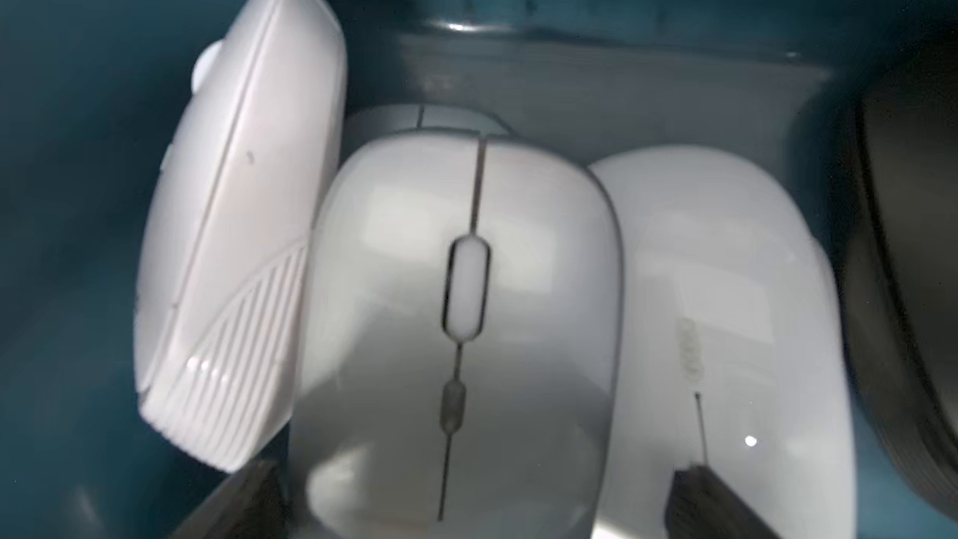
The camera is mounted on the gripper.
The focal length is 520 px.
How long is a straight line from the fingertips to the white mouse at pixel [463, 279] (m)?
That's about 0.040 m.
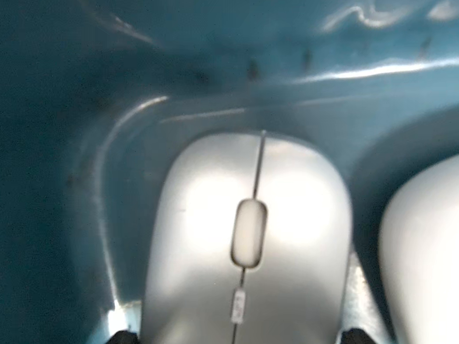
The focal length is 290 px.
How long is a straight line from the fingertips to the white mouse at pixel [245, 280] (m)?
That's about 0.031 m.
